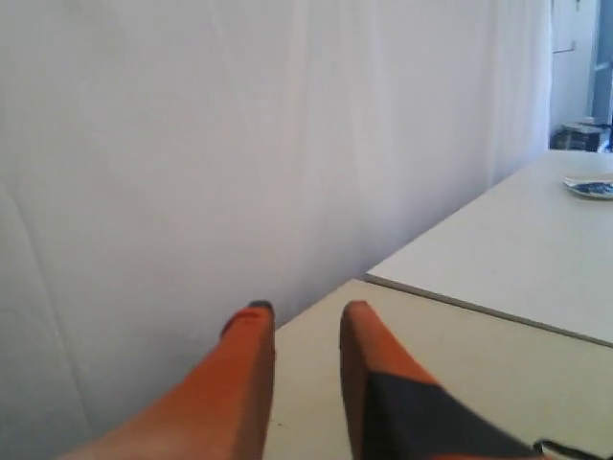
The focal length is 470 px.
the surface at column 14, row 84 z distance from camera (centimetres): 58.5
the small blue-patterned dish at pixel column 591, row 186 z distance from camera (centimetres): 147.5
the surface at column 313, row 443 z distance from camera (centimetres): 61.0
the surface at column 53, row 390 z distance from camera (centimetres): 69.0
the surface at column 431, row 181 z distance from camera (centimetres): 137.0
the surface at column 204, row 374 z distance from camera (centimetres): 8.2
